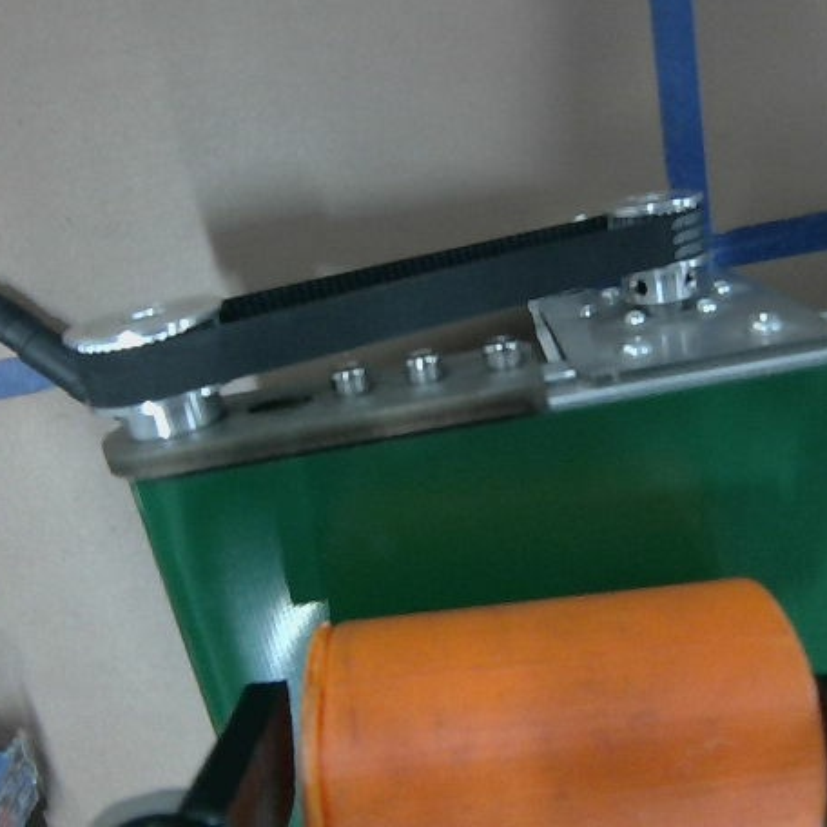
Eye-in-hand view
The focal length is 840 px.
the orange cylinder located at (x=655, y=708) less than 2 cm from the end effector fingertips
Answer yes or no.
no
